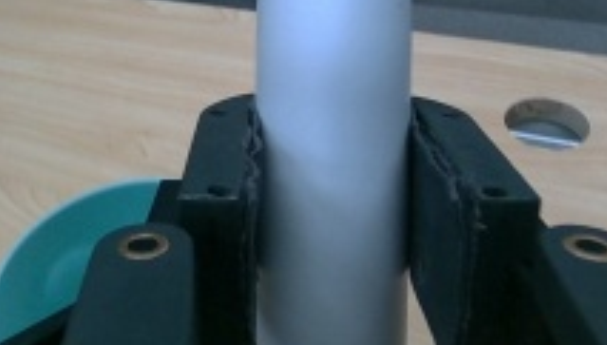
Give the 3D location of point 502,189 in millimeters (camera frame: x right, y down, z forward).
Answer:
(24, 2, 75)

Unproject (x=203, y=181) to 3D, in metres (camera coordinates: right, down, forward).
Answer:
(-0.012, 0.001, 0.076)

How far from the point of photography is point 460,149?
85 mm

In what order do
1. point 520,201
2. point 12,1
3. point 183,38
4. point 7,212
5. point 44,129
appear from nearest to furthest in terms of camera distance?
point 520,201
point 7,212
point 44,129
point 183,38
point 12,1

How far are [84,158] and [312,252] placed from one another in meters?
0.343

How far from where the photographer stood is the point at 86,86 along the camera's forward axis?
0.460 metres

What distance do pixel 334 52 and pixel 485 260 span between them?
3.4 cm

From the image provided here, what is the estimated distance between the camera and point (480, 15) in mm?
1525

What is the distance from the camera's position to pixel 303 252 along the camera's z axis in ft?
0.298

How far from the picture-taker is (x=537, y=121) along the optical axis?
0.418 meters

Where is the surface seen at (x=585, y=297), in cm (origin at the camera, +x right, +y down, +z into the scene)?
(2.8, 1.2, 6.4)

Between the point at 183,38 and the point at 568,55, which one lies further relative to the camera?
the point at 183,38

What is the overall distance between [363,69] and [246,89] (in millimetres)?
361

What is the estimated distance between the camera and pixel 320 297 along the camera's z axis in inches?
3.60

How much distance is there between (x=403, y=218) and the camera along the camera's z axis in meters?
0.095

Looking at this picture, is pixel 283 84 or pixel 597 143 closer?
pixel 283 84

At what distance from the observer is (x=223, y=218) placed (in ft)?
0.240

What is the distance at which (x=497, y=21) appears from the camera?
1.497m

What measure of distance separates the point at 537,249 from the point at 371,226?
2.5 centimetres

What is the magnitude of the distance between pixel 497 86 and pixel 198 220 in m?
0.383

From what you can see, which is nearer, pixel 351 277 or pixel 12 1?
pixel 351 277

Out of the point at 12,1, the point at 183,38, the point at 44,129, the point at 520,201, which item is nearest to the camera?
the point at 520,201

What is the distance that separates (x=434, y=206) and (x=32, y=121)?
0.411m
